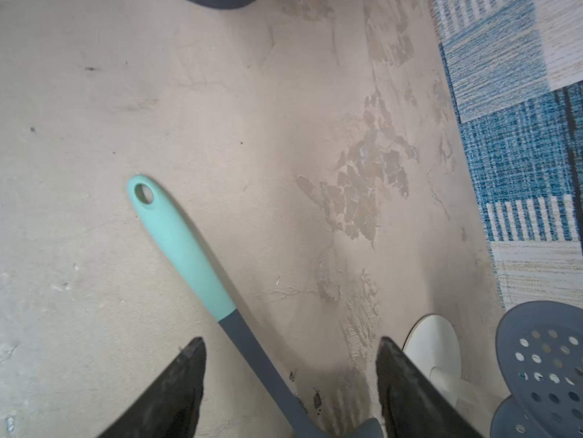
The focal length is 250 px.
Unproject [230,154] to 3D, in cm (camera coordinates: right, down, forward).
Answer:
(-5.0, -4.9, 20.2)

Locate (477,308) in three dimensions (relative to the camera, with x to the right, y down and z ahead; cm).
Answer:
(30.6, 13.7, 40.4)

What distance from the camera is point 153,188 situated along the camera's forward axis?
169 mm

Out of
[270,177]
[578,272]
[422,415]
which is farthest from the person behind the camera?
[578,272]

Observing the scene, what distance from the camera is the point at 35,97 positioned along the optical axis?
143mm

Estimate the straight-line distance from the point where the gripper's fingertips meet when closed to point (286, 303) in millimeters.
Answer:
127

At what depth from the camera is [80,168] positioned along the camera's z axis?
0.497 ft

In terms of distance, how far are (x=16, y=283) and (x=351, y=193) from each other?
26.2cm

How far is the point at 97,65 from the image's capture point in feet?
0.521

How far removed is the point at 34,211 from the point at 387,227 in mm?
308

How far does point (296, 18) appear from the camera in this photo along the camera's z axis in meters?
0.245

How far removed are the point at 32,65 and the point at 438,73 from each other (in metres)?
0.473

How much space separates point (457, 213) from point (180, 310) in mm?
408

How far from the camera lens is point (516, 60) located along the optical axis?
35.8cm

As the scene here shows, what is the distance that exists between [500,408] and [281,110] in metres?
0.300

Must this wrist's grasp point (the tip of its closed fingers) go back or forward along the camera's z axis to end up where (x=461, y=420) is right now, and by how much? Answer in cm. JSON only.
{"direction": "back", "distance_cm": 3.3}

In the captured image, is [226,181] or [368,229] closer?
[226,181]

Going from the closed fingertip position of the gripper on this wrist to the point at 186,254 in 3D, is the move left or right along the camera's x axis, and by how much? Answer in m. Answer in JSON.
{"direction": "left", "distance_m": 0.073}

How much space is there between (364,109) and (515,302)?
46.1cm

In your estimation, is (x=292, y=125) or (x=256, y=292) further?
(x=292, y=125)

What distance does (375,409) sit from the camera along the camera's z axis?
0.890 ft

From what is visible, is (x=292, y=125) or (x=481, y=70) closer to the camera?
(x=292, y=125)

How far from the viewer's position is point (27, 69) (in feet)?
0.464

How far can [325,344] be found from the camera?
241 millimetres

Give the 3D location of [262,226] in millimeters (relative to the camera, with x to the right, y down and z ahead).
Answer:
(-25, 6, 213)

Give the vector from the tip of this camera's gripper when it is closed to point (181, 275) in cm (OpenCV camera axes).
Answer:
(-8.0, -1.2, 8.2)

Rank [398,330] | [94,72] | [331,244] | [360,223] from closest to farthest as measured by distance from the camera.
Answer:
1. [94,72]
2. [331,244]
3. [360,223]
4. [398,330]
